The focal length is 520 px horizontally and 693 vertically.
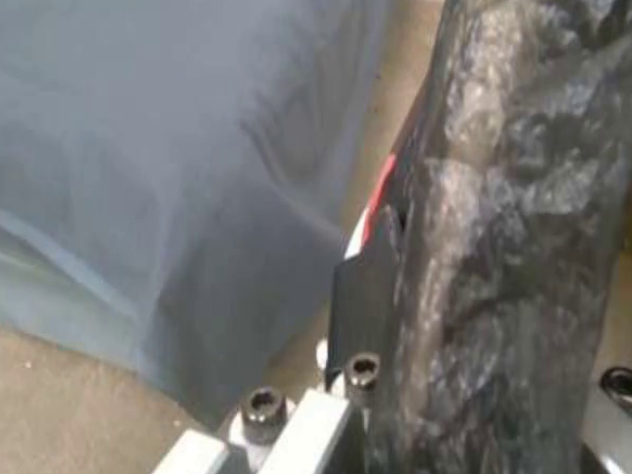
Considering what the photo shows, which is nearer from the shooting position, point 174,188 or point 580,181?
point 580,181

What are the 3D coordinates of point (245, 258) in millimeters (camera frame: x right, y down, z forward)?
(-50, 12, 384)

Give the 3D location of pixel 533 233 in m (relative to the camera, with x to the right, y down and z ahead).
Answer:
(0.032, 0.000, 0.073)

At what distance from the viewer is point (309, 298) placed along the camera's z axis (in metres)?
0.449

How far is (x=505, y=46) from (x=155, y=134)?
30.3 centimetres

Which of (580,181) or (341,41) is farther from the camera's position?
(341,41)

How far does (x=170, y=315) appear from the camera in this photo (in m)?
0.358

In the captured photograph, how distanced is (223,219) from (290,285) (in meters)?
0.085

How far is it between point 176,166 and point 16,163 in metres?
0.101

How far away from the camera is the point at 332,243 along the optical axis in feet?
1.513

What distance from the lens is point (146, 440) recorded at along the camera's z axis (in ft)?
1.876

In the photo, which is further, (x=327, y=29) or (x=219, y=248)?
(x=327, y=29)

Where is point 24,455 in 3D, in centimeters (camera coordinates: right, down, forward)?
(-30.1, 17.0, 56.8)

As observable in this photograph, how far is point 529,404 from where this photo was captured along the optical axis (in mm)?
73

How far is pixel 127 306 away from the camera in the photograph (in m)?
0.366

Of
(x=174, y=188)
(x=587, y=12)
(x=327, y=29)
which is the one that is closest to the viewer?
(x=587, y=12)

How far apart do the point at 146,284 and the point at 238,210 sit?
70mm

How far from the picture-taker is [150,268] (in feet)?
1.152

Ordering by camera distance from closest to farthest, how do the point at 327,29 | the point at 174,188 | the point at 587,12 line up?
1. the point at 587,12
2. the point at 174,188
3. the point at 327,29

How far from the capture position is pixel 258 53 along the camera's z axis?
0.398 m

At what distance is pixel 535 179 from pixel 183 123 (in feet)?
1.006

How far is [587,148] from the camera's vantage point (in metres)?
0.072

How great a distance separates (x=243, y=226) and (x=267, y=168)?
0.036 meters
